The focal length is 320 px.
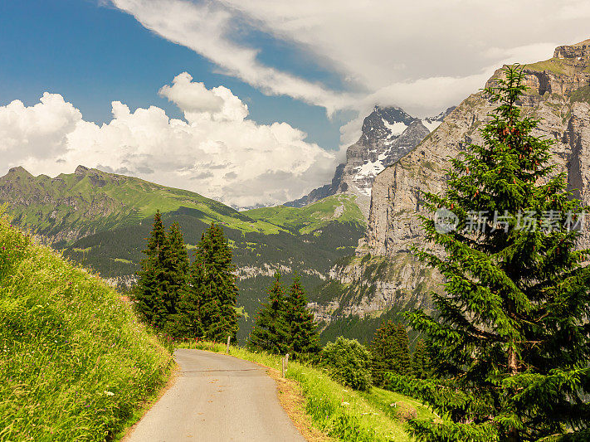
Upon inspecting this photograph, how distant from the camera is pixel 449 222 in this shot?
1199 cm

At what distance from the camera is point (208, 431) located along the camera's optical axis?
9.04 metres

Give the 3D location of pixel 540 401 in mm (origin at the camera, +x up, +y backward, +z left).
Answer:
(-4797, -8648, -6489)

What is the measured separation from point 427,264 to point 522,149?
5.27 meters

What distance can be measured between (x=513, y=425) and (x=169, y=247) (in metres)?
35.6

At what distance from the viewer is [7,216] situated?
28.7 ft

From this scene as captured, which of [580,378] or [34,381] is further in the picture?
[580,378]

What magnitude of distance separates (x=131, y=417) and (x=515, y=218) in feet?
44.0

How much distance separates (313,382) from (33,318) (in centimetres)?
1142

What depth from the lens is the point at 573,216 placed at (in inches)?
420

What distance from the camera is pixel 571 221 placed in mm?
10702

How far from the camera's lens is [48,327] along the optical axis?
7.72 meters

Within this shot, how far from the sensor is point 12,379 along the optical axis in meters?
5.62

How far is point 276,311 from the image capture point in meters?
41.4

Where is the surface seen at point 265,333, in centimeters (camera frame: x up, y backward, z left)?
(-1432, -4033, 384)

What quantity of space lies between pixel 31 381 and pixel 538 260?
43.7 ft

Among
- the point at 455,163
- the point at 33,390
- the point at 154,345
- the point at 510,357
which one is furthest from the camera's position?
the point at 154,345

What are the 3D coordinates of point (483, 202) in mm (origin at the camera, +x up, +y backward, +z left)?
(641, -11573, -6686)

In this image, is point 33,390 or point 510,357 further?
point 510,357

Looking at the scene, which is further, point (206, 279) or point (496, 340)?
point (206, 279)

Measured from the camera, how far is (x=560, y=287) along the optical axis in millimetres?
9866

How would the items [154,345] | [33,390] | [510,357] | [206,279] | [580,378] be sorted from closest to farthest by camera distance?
[33,390] → [580,378] → [510,357] → [154,345] → [206,279]

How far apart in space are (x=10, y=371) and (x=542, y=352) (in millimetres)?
13198
